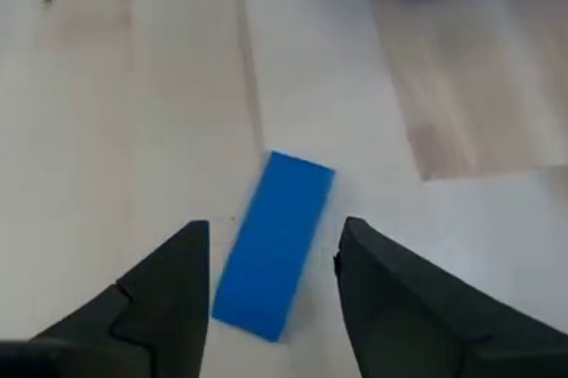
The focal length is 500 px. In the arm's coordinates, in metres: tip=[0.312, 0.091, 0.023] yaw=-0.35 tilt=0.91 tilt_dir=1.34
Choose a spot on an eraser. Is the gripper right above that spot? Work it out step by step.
Eraser: pixel (273, 244)
Spot straight below the gripper: (284, 278)
Error right in the picture ~ -0.002 m
Error up in the picture ~ 0.010 m
Picture right, in the arm's axes = (cos(yaw), sin(yaw)) = (cos(-0.35), sin(-0.35)) = (0.939, -0.343)
Picture up, in the arm's axes = (-sin(yaw), cos(yaw)) = (0.343, 0.939)
Move = error right * picture right + error up * picture up = -0.002 * (0.939, -0.343) + 0.010 * (0.343, 0.939) = (0.002, 0.010) m
Goal = tip + move = (0.312, 0.091) + (0.002, 0.010) = (0.314, 0.101) m
Distance to move = sqrt(0.002**2 + 0.010**2) = 0.010 m
Lined up (within 0.02 m)? 0.010 < 0.02, so yes
